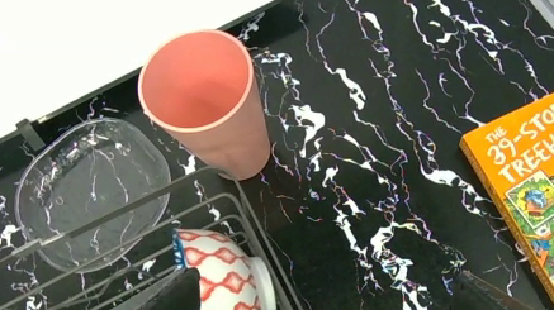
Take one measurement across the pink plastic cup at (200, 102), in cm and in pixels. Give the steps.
Real size ≈ 10.5 cm
Opposite edges: (185, 35), (215, 165)
Size in pixels = √((215 - 185)² + (165 - 35)²) = 133 px
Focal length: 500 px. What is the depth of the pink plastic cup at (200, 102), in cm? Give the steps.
Distance = focal length × real size / size in pixels = 500 × 10.5 / 133 = 39.5 cm
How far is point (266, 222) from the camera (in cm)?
46.1
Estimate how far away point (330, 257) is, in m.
0.445
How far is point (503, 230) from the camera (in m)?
0.436
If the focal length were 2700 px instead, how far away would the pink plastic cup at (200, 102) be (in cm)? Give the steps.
Distance = focal length × real size / size in pixels = 2700 × 10.5 / 133 = 213.2 cm
